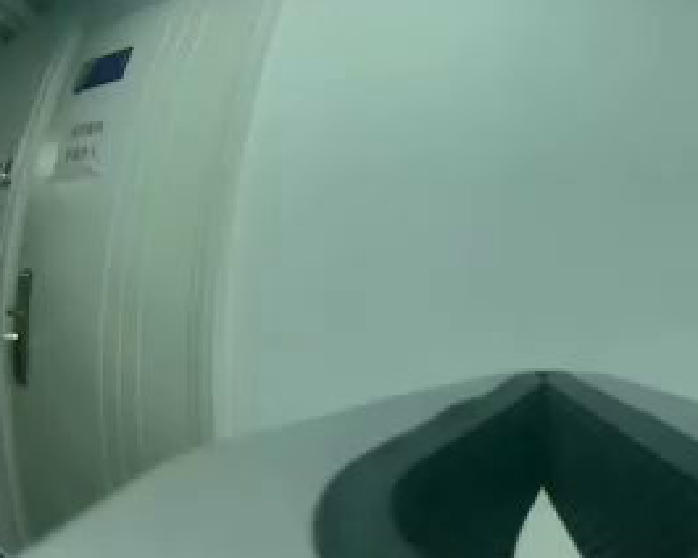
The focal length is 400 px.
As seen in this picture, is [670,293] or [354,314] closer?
[670,293]

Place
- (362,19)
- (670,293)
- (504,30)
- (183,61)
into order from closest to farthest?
(670,293) < (504,30) < (362,19) < (183,61)

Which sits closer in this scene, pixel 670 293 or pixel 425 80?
pixel 670 293

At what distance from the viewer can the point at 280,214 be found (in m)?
0.68

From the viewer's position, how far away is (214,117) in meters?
0.76

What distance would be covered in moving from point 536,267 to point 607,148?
0.693ft

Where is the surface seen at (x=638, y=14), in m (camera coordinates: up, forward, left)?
(0.431, 0.428, -0.438)

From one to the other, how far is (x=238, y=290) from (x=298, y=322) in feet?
0.39

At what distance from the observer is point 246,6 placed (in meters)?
0.78

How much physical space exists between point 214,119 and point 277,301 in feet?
1.19

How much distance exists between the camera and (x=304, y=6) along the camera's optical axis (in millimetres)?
723

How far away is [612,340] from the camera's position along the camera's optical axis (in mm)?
465

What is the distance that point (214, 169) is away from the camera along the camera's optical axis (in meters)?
0.74

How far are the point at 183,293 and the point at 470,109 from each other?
564 mm

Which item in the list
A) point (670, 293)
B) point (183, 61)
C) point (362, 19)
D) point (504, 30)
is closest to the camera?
point (670, 293)

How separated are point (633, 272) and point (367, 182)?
42.3 cm

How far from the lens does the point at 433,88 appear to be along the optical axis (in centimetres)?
59.4

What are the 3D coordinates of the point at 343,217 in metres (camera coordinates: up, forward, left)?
(0.094, 0.636, 0.010)

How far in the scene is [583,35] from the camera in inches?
18.99

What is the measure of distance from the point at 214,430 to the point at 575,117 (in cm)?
74.9

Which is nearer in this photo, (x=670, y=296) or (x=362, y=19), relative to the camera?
(x=670, y=296)

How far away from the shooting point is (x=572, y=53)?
0.49 metres

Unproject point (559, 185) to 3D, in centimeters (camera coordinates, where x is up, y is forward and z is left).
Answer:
(12.8, 50.1, -29.2)
